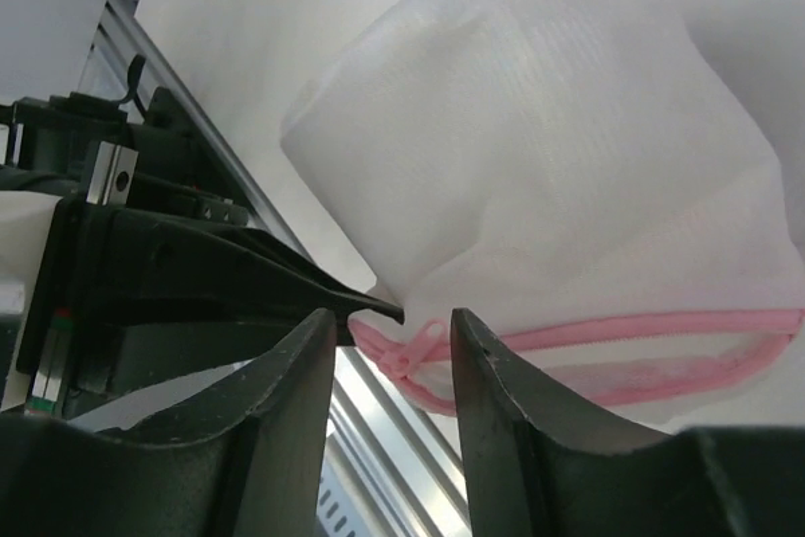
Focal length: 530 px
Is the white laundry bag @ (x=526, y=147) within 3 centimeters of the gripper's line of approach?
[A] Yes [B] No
[B]
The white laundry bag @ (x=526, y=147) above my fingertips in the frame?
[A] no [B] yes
[B]
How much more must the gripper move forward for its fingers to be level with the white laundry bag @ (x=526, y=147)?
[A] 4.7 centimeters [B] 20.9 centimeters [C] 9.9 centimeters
[A]
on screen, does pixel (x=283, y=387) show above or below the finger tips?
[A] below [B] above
[A]
